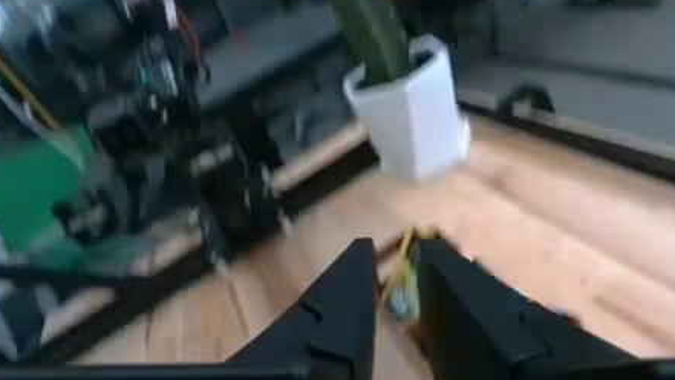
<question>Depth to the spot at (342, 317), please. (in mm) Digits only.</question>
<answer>69</answer>
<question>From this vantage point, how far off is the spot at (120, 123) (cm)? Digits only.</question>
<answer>47.7</answer>
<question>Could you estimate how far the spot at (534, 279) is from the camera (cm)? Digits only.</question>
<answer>42.8</answer>
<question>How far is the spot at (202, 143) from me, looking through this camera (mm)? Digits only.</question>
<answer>504</answer>
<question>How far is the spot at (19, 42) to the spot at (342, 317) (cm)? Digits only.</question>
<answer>383.0</answer>
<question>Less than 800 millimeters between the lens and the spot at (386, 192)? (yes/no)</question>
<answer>yes</answer>
